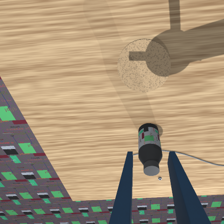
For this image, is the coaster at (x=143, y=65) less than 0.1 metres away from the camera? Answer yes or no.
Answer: no
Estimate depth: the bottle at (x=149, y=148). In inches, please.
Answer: 11.9
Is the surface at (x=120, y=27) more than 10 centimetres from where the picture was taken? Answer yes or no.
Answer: yes
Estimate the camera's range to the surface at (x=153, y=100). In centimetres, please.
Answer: 33.4
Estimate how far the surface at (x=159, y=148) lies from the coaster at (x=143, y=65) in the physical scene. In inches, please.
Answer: 6.6
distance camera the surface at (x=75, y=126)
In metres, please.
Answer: 0.405
